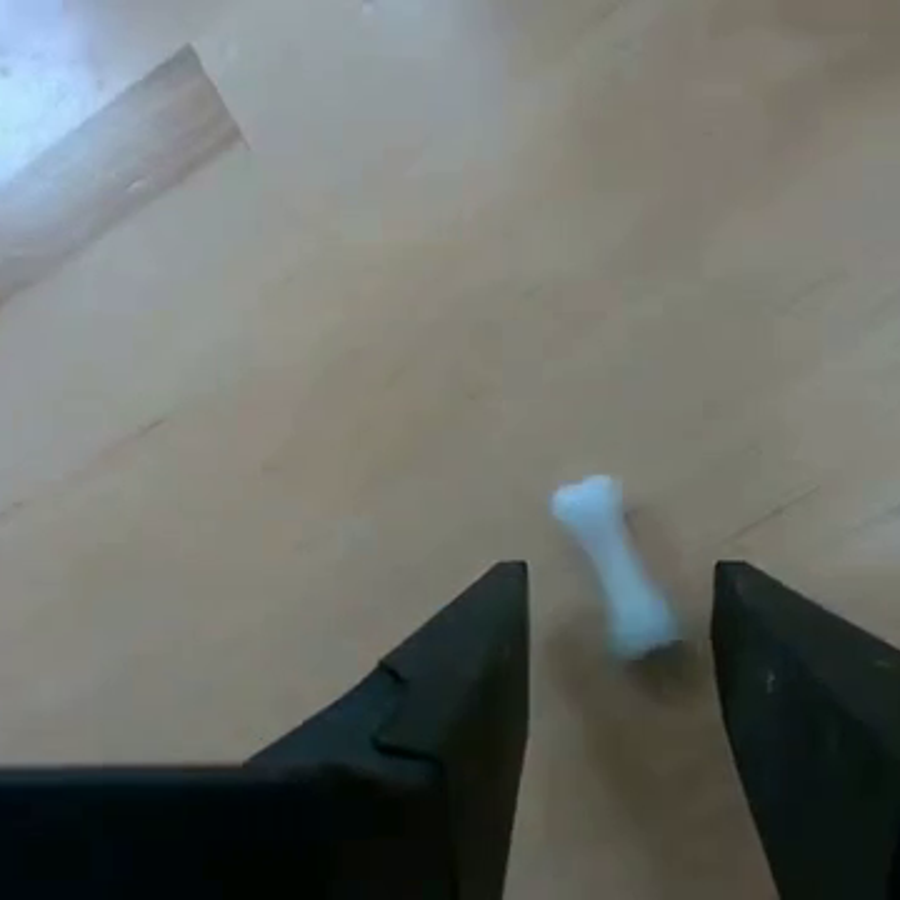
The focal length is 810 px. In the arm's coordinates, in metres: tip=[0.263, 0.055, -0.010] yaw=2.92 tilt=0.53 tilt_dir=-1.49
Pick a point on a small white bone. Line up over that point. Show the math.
Small white bone: pixel (588, 513)
Where the gripper would land: (625, 598)
Error right in the image ≈ -0.005 m
Error up in the image ≈ 0.011 m
Image right, in the arm's axes = (cos(yaw), sin(yaw)) = (cos(2.92), sin(2.92)) = (-0.976, 0.220)
Image up, in the arm's axes = (-sin(yaw), cos(yaw)) = (-0.220, -0.976)
Move = error right × image right + error up × image up = -0.005 × (-0.976, 0.220) + 0.011 × (-0.220, -0.976) = (0.002, -0.012) m
Target = tip + move = (0.263, 0.055) + (0.002, -0.012) = (0.265, 0.043) m
Length of the move = √(0.002² + (-0.012)²) = 0.012 m
Lined up before moving (within 0.02 m)? 0.012 < 0.02, so yes
